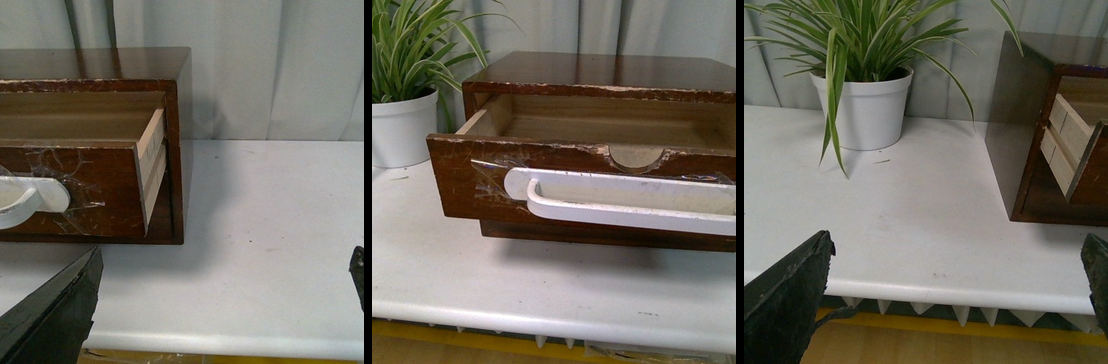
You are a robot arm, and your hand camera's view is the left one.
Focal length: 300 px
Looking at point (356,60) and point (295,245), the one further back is point (356,60).
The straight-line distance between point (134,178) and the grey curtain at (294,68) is 0.49 m.
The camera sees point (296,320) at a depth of 0.30 m.
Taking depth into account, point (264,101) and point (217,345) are 0.48 m apart.
